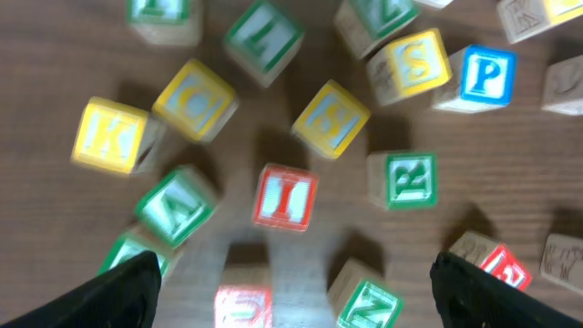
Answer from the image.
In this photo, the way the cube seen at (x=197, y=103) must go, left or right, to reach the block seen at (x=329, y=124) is right.
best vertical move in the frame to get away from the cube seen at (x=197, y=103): down
